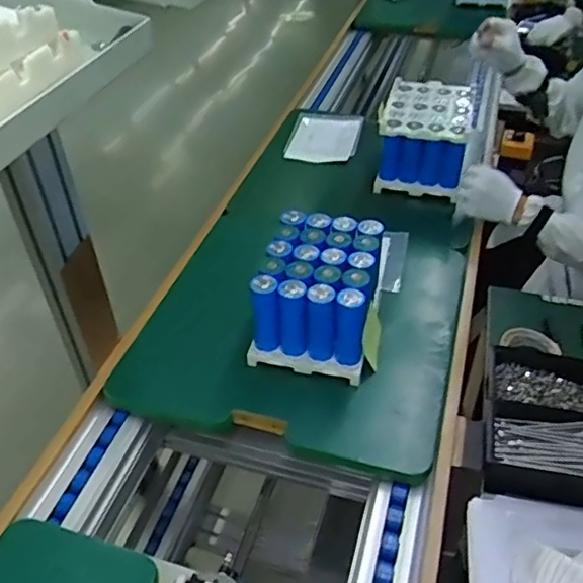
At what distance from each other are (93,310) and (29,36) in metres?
0.556

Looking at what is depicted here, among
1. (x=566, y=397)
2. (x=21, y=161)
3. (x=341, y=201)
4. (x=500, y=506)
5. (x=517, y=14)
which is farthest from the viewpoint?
(x=517, y=14)

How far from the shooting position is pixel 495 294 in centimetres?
110.3

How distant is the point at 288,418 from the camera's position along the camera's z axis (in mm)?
898

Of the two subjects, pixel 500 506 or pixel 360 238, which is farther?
pixel 360 238

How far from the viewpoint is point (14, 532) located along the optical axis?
754 millimetres

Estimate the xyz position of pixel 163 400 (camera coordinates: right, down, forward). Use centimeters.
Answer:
(-19.7, 16.7, 93.5)

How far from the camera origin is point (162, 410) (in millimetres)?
942

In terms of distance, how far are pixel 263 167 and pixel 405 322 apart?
0.566 metres

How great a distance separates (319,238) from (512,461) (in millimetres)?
424

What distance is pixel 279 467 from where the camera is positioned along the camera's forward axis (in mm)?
992

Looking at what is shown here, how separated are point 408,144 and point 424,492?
70.6cm

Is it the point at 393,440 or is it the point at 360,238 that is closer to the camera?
the point at 393,440

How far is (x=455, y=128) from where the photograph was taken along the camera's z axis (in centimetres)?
122.3

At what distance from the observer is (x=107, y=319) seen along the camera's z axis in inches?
37.71

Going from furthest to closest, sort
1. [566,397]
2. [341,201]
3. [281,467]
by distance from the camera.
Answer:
[341,201]
[281,467]
[566,397]

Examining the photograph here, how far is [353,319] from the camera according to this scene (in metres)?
0.874

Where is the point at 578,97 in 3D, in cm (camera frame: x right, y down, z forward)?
(58.5, -39.5, 124.3)

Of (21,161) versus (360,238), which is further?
(360,238)

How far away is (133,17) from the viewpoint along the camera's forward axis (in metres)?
0.523

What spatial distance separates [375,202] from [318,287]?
554 mm

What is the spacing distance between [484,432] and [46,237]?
2.103 feet

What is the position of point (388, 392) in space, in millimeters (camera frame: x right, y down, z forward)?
(148, 154, 932)
